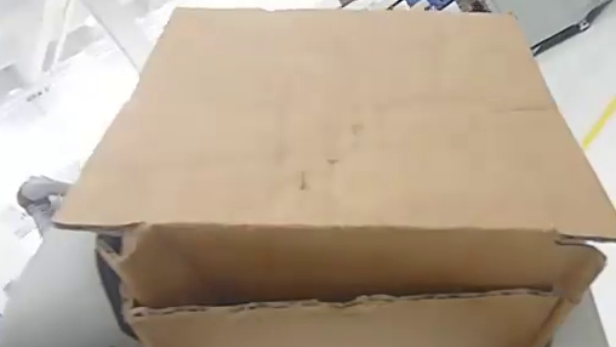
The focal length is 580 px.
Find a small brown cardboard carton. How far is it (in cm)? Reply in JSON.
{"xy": [359, 215], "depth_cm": 8.4}
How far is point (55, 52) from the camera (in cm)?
717.7
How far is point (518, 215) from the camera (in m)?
0.085
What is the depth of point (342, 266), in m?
0.088
